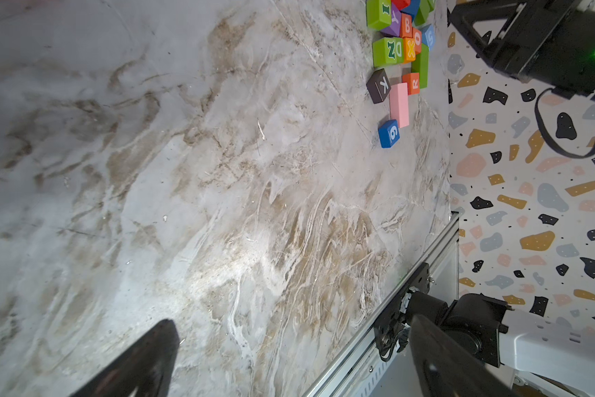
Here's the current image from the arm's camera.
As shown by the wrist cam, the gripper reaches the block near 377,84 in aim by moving up.
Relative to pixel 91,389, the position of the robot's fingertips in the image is higher.
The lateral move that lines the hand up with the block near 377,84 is 4in to the right.
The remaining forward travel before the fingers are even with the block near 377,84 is 11in.
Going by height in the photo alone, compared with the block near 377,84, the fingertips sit lower.
